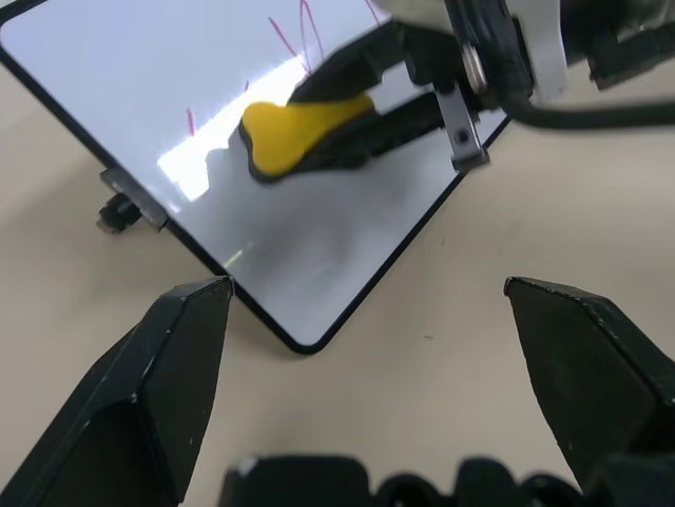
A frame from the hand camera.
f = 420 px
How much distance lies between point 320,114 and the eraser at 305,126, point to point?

0.009 metres.

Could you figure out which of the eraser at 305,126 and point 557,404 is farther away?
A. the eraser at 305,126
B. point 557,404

A

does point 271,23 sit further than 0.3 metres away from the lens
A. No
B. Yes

A

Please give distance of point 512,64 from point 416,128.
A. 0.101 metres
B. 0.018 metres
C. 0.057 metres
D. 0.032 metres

C

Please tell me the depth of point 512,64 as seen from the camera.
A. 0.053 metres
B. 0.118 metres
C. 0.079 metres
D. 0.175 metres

B

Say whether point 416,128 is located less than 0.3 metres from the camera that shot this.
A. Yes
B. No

A

